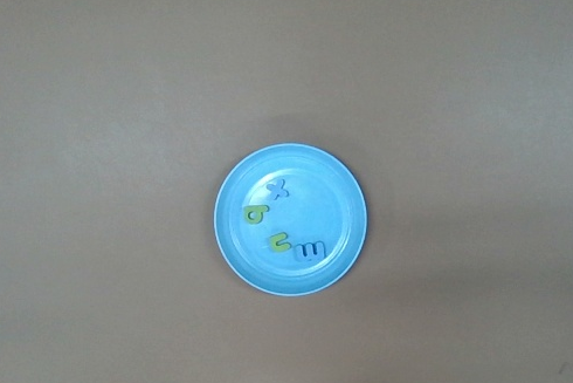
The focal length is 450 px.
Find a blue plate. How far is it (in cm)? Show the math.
Pixel: (289, 205)
Opposite edges: (214, 220), (366, 220)
Size in the image = 366 - 214 = 152 px
True size ≈ 19.9 cm
Depth = focal length · true size / size in the image = 450 · 19.9 / 152 = 58.9 cm
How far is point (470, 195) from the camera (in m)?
0.61
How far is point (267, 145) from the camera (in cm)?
60.1
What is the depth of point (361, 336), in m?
0.64
